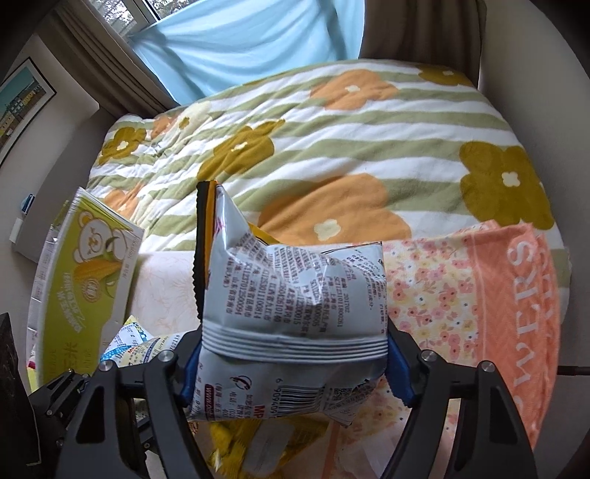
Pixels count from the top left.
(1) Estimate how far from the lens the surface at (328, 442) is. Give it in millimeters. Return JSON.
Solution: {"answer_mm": 121}
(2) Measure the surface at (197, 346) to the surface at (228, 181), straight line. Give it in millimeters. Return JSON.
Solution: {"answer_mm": 530}
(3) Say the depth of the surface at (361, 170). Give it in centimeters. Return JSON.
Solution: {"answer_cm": 43.0}
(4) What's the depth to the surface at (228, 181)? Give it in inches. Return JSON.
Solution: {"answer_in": 21.4}
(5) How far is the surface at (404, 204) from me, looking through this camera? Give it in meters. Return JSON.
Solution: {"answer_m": 0.376}
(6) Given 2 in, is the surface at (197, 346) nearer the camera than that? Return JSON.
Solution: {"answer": false}
